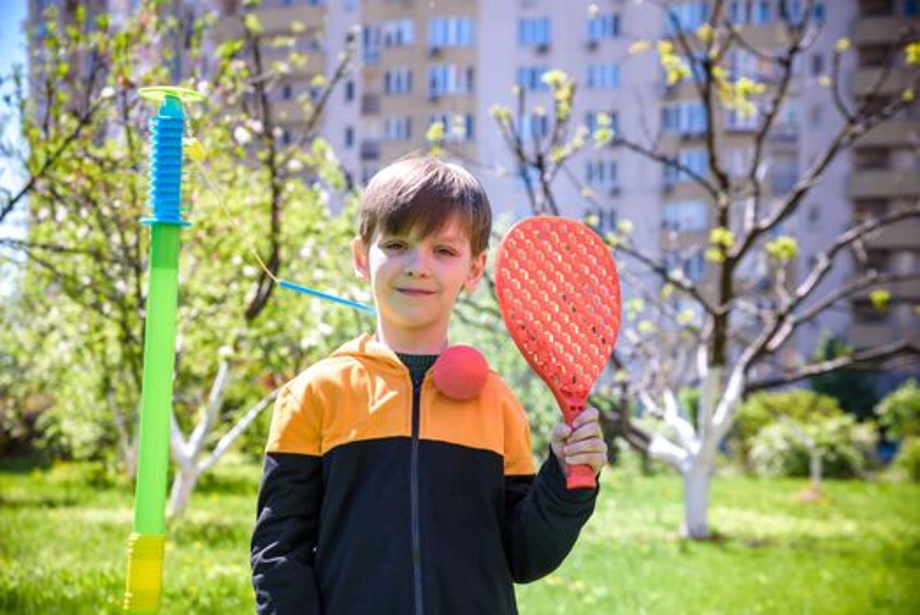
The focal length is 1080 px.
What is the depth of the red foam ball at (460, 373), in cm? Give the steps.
Opposite edges: (431, 373), (489, 373)
Real size ≈ 10.5 cm
Size in pixels = 489 - 431 = 58 px
Distance = focal length × real size / size in pixels = 1080 × 10.5 / 58 = 195.5 cm
